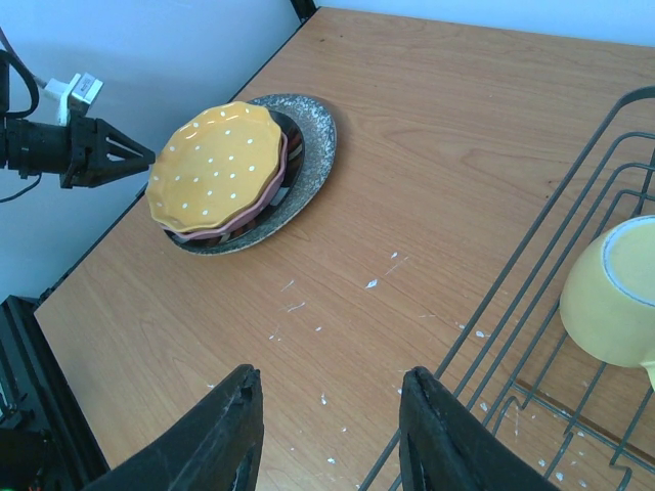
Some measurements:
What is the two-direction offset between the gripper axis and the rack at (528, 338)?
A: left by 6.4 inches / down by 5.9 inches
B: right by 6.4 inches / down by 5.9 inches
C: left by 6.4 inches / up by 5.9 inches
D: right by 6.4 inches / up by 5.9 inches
B
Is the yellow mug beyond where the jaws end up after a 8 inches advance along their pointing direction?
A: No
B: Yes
A
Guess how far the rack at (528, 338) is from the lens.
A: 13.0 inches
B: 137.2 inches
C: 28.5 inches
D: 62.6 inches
A
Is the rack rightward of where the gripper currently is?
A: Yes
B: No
A
